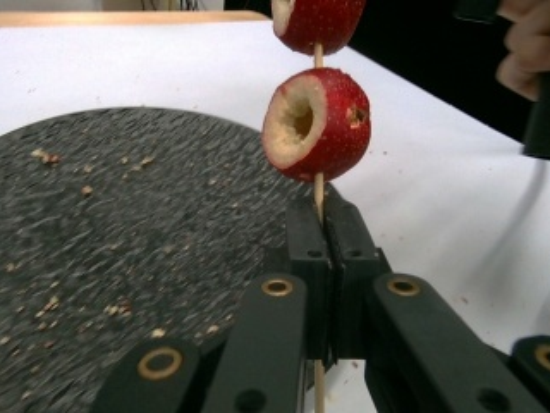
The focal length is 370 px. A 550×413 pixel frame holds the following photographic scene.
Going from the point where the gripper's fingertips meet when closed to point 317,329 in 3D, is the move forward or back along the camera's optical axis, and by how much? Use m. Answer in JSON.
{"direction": "back", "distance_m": 0.034}

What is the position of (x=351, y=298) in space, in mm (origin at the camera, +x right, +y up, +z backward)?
(16, -19, -78)

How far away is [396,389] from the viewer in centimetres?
6.6

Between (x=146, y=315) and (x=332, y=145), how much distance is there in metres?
0.117

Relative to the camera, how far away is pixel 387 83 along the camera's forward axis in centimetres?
46.7

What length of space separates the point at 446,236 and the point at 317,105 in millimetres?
214

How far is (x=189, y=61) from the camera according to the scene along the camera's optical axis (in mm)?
382

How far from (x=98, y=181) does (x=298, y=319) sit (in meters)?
0.184

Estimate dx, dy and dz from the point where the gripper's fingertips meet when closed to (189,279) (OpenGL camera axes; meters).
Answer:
(-0.052, -0.028, -0.066)

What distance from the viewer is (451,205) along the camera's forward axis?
0.294m

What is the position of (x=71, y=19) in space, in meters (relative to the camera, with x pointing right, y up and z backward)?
(-0.223, 0.205, -0.410)

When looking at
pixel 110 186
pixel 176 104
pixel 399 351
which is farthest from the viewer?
pixel 176 104

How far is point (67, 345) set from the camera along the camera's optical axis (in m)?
0.141

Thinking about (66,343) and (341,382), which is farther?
(341,382)

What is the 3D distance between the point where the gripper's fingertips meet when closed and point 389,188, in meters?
0.199

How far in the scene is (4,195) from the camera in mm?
183

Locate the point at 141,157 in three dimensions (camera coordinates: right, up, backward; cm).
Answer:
(-8.3, 3.1, -23.4)

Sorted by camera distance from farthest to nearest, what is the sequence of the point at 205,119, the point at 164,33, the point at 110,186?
the point at 164,33
the point at 205,119
the point at 110,186

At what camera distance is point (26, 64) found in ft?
1.003

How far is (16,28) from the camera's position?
1.148 ft

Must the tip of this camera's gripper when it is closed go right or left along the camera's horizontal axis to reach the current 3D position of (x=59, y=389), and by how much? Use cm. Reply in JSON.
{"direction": "left", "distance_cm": 8.4}

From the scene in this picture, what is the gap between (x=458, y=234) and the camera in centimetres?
26.9

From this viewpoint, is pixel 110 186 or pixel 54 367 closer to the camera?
pixel 54 367

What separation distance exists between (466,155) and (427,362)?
1.195 feet

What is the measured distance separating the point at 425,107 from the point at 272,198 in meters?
0.295

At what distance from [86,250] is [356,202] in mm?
177

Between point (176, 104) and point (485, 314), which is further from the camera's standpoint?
point (176, 104)
